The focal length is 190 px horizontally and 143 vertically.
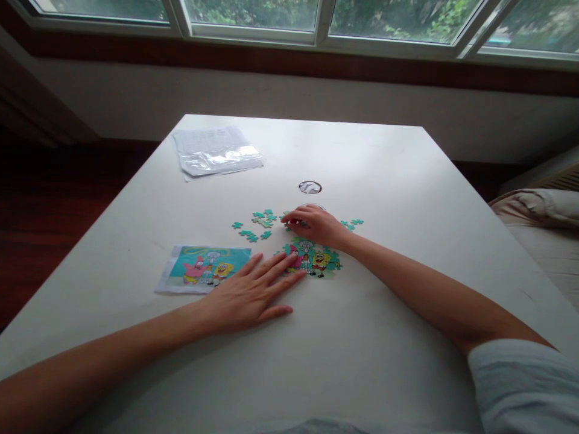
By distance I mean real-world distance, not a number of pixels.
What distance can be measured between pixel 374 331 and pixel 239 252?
0.910ft

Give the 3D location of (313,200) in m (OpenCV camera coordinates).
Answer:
(0.060, -0.055, 0.466)

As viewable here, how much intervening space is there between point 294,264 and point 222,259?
0.138 metres

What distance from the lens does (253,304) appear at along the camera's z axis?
281 mm

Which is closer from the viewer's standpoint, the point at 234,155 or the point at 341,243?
the point at 341,243

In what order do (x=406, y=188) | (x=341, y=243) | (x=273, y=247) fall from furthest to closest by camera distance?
1. (x=406, y=188)
2. (x=273, y=247)
3. (x=341, y=243)

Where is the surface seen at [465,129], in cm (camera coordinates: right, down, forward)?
(133.5, -88.3, 142.7)

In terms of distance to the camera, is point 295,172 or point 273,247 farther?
point 295,172

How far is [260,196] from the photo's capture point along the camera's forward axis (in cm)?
46.1

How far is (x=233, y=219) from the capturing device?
1.360 feet

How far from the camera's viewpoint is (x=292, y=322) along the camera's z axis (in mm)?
291

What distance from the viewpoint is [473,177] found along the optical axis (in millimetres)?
1519

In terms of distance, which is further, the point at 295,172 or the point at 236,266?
the point at 295,172

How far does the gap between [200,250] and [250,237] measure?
100 mm

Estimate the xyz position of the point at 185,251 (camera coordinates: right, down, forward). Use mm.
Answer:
(-202, 88, 363)

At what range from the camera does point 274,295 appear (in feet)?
0.992

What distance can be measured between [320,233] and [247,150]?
42.4cm

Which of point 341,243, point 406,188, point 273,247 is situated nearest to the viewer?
point 341,243

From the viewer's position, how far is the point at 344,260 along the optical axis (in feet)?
1.201

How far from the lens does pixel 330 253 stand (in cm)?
37.3

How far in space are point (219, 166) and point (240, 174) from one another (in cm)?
6.9

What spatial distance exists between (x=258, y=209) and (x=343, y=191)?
0.742ft

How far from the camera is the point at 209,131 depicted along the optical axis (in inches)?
24.76
